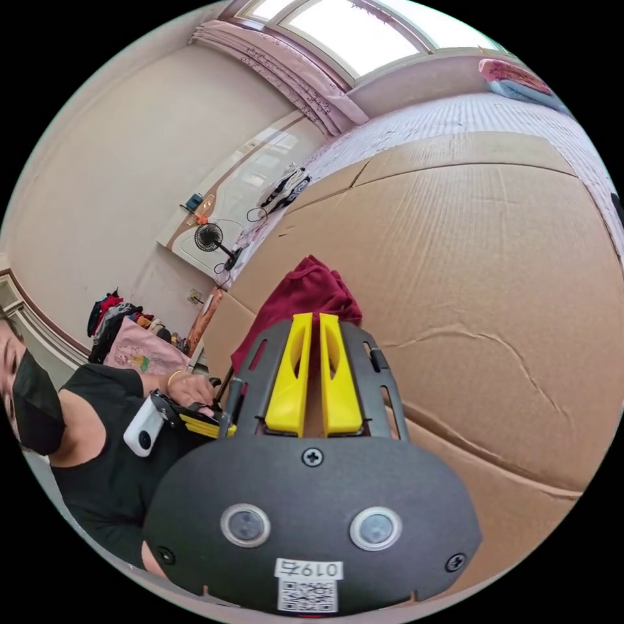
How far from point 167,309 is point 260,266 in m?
2.006

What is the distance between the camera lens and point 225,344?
32.28 inches

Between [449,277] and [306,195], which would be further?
[306,195]

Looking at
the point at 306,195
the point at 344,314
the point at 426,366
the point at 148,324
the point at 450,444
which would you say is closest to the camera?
the point at 450,444

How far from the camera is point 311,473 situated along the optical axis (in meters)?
0.041

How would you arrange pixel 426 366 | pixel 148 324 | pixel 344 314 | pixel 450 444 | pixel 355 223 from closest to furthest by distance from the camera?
pixel 450 444
pixel 426 366
pixel 344 314
pixel 355 223
pixel 148 324

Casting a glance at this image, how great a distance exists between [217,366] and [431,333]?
84.9 cm

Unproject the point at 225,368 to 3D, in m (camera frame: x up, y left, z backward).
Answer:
(-0.200, 0.356, -0.704)

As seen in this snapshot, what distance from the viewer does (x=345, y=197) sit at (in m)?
0.705

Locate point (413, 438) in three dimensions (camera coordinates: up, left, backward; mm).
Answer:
(-169, -150, -205)

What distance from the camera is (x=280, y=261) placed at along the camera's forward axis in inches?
32.71

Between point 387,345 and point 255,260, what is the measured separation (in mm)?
1128

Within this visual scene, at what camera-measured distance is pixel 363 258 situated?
17.52 inches

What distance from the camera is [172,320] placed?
6.971 ft

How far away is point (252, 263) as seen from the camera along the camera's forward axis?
118.0 cm

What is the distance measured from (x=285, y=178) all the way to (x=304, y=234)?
1.130 m

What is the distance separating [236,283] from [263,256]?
0.290 metres

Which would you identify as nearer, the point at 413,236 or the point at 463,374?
the point at 463,374

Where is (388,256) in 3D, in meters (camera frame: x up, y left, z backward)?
(0.153, -0.185, -0.388)

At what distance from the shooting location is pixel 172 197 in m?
1.649

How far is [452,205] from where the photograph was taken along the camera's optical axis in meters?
0.310

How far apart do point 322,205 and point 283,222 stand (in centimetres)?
44.3
